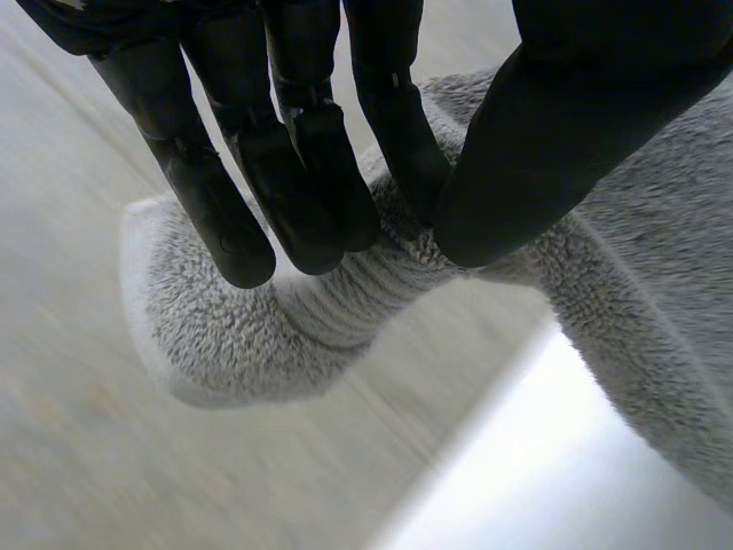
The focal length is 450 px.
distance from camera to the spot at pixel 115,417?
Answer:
58.3 cm
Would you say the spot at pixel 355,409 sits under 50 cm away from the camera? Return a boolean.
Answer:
false
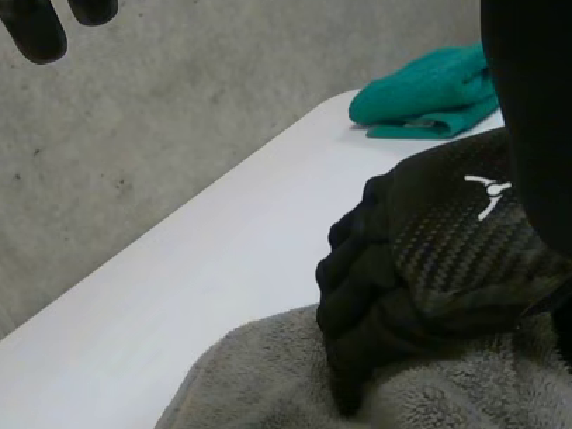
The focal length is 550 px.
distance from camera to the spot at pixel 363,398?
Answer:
22.4 cm
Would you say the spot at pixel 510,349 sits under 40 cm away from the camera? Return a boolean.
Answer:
true
